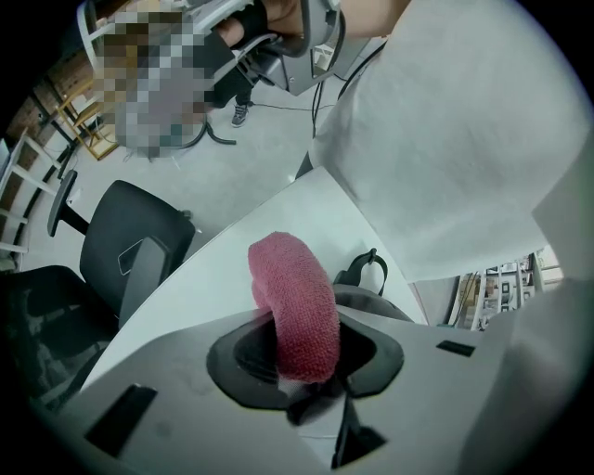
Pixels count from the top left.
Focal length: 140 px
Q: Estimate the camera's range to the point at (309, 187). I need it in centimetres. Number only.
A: 18.8
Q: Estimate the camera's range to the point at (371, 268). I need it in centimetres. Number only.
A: 18.6
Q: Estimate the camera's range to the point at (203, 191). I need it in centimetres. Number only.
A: 82.9
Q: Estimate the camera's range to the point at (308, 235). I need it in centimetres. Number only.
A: 17.3
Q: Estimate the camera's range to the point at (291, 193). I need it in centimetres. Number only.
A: 17.9
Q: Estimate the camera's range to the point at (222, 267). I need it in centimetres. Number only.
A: 13.6
